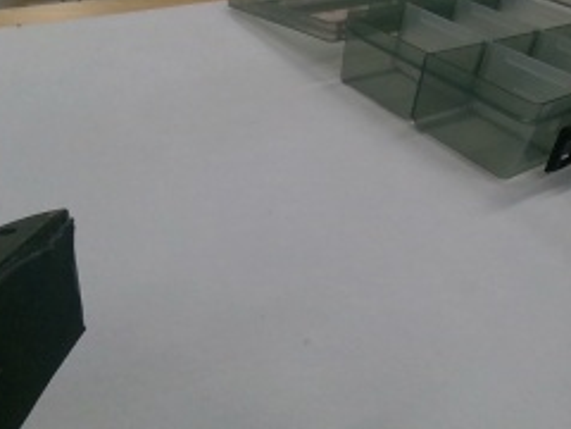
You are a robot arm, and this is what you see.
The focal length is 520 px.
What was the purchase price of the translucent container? The photo cannot show its price.
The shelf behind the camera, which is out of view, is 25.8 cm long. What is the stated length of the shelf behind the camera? 25.8 cm
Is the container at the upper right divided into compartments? Yes, it is divided into compartments.
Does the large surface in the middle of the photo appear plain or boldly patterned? Mostly plain, with faint specks.
Tell me whether pixel (546,206) is closer to the camera than pixel (284,306). no
Check if the box at (510,65) is closer to camera than pixel (308,213). no
